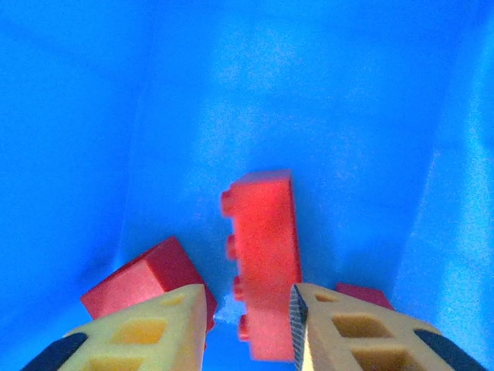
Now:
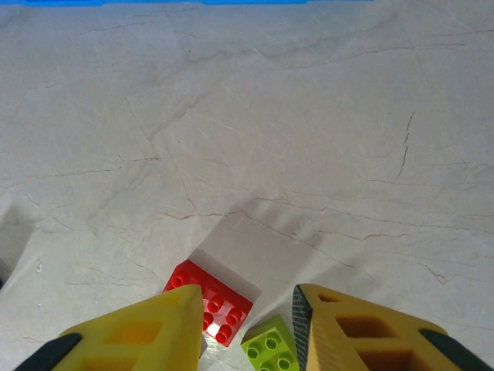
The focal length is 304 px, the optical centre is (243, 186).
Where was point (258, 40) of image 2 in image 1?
out of view
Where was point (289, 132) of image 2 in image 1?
out of view
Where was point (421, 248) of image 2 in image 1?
out of view
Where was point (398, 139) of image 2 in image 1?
out of view
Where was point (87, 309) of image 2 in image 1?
out of view
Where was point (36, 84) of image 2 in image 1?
out of view
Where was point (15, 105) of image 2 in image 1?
out of view
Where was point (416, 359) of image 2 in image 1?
on the gripper
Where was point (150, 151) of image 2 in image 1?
out of view
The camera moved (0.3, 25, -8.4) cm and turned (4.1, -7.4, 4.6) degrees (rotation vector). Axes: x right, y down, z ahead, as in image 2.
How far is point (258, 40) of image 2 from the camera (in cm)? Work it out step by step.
Same point in image 1: out of view, so can't triangulate
Estimated depth ≈ 22.4 cm
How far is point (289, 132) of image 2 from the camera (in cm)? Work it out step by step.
Same point in image 1: out of view, so can't triangulate
Estimated depth ≈ 22.2 cm
